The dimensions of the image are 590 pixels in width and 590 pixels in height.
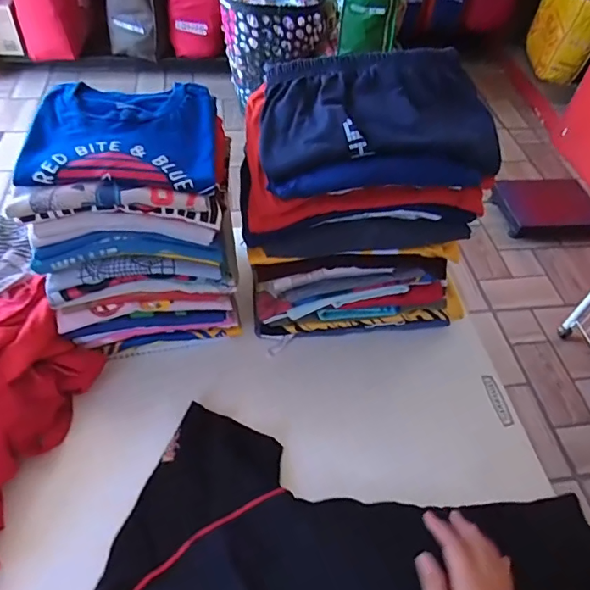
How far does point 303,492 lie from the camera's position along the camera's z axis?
0.609 m

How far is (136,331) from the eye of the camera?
0.615m

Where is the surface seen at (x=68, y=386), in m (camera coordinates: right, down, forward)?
(-0.275, 0.110, 0.576)

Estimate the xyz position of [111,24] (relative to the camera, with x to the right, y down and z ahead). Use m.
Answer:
(-0.925, -1.365, 2.398)

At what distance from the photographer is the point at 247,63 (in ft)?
7.121

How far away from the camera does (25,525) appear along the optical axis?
0.514m

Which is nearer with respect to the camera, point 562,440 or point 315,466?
point 315,466

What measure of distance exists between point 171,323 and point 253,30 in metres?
1.851

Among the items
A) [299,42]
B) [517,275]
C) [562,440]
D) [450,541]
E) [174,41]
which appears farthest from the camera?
[174,41]

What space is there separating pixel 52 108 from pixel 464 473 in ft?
2.162

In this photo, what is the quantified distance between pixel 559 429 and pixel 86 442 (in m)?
1.371

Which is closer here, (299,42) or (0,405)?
(0,405)

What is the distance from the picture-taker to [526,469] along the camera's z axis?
61.0 centimetres

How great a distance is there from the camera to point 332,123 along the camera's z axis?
0.476m

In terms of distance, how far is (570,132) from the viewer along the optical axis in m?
2.355

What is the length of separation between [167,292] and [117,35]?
239.6 centimetres

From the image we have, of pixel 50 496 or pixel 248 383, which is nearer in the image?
pixel 50 496

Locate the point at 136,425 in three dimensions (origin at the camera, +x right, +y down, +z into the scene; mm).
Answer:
(-204, 168, 613)

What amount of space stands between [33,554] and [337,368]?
421mm

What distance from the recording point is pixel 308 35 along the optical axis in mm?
2127

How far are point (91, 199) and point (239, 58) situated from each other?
1975 millimetres

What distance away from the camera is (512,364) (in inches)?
61.21

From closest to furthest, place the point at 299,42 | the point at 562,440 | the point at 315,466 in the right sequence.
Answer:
the point at 315,466, the point at 562,440, the point at 299,42
